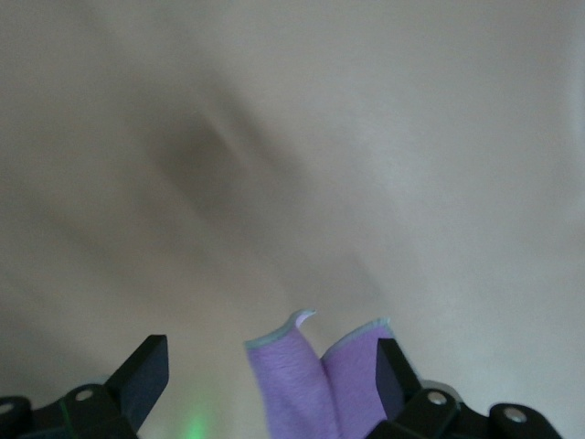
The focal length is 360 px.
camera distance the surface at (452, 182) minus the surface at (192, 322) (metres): -0.099
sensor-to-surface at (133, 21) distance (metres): 0.320
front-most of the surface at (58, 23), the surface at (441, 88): surface at (58, 23)
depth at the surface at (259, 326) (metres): 0.552
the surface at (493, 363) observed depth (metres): 0.658
